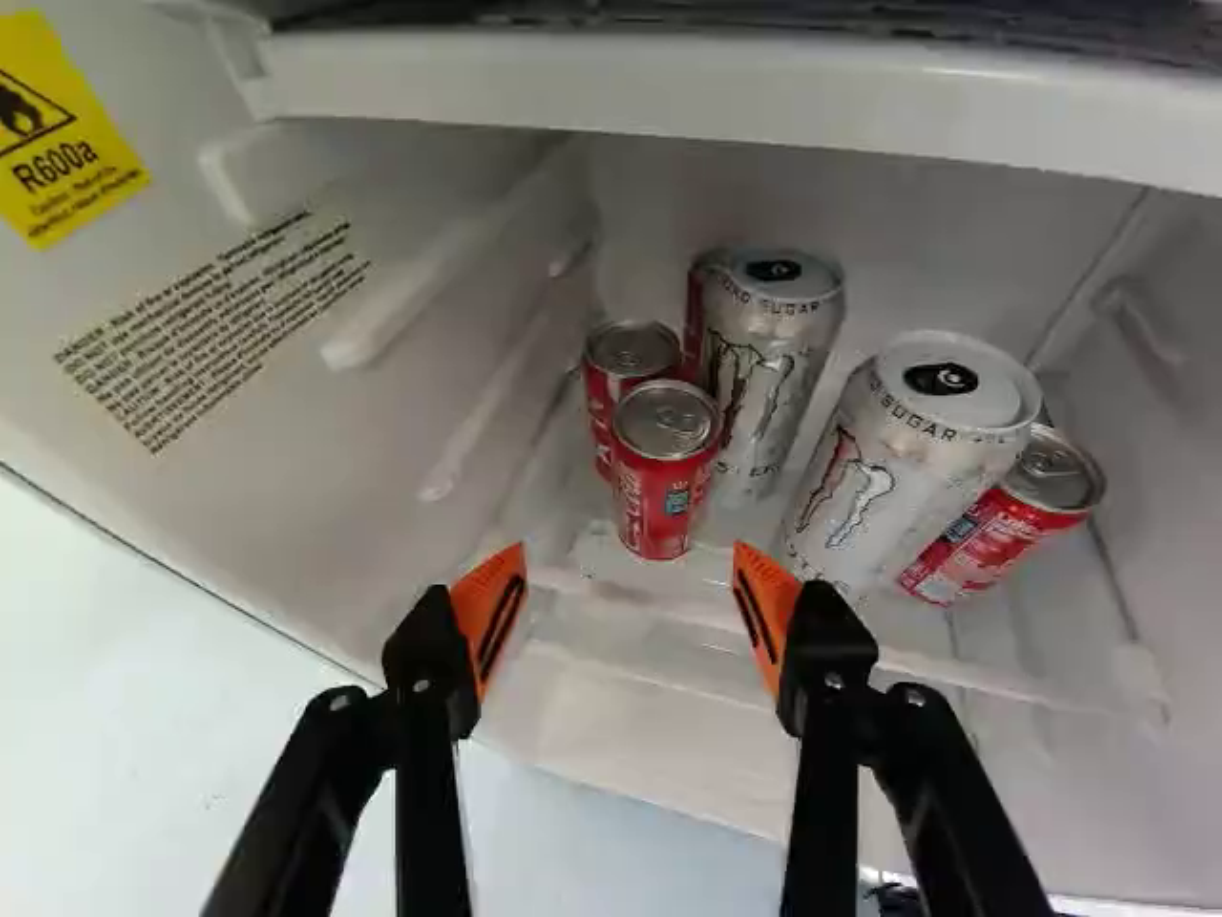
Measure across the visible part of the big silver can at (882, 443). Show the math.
Physical size ≈ 6.2 cm
Endpoints: (840, 401), (955, 516)
Size in pixels = sqrt((955 - 840)^2 + (516 - 401)^2) = 163 px
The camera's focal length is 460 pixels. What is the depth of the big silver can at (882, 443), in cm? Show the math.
Distance = focal length * physical size / size in pixels = 460 * 6.2 / 163 = 17.5 cm
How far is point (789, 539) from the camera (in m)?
0.24
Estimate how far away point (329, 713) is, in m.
0.11
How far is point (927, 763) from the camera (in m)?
0.10
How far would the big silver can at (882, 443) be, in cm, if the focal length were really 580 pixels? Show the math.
Distance = focal length * physical size / size in pixels = 580 * 6.2 / 163 = 22.1 cm
